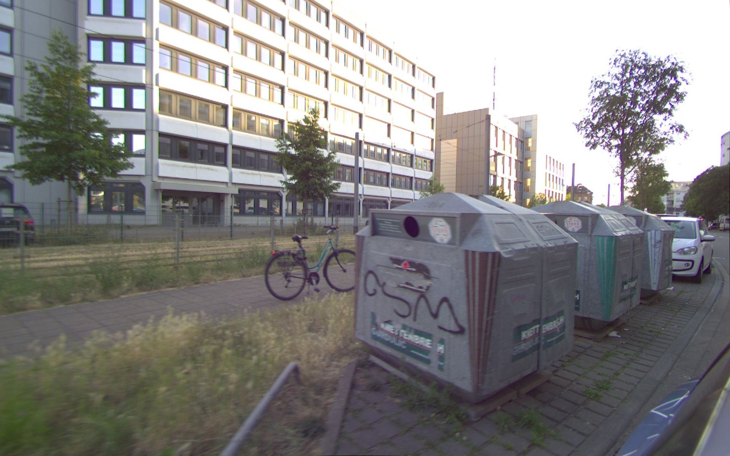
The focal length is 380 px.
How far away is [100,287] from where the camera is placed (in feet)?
20.1

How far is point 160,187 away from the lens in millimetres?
26677

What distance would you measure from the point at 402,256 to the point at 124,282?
5355 mm

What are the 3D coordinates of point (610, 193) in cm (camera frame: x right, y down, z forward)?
(3690, -425, 5569)

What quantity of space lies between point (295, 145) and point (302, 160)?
1330mm

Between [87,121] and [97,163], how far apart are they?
173 centimetres

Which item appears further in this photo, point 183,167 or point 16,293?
point 183,167

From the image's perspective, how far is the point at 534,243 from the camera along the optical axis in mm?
2855

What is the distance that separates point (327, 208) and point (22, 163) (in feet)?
94.1

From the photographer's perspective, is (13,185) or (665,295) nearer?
(665,295)

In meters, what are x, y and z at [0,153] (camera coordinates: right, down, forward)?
(-24.45, -4.61, 25.66)

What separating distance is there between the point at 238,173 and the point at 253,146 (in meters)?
3.01

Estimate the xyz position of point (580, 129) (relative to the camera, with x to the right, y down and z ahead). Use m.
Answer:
(7.89, -3.24, 13.50)

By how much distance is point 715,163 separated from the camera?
59.3 meters

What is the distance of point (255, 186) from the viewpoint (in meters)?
34.2

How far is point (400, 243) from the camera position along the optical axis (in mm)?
3151

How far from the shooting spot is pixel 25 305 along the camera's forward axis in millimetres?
5036

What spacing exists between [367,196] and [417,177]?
12.6m

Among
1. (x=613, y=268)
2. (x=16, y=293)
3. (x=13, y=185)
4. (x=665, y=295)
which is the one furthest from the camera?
(x=13, y=185)

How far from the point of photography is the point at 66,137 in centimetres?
1500

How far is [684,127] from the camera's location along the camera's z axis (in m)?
11.4

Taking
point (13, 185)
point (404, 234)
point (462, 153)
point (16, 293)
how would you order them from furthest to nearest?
point (462, 153) → point (13, 185) → point (16, 293) → point (404, 234)
